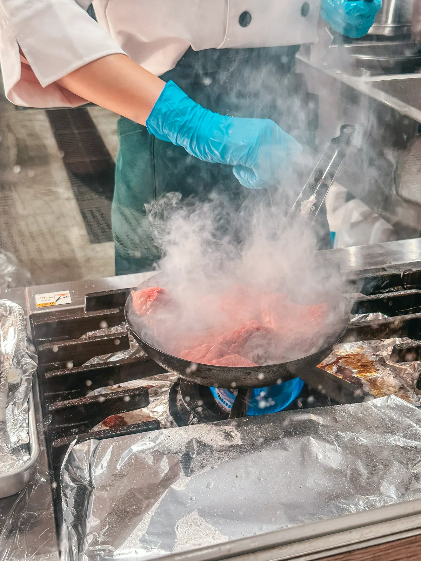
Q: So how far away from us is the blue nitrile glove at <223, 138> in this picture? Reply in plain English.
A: Maybe 42.9 in.
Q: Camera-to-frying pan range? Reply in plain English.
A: It's about 30.9 in away.
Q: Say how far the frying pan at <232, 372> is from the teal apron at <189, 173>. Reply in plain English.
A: About 24.6 in apart.
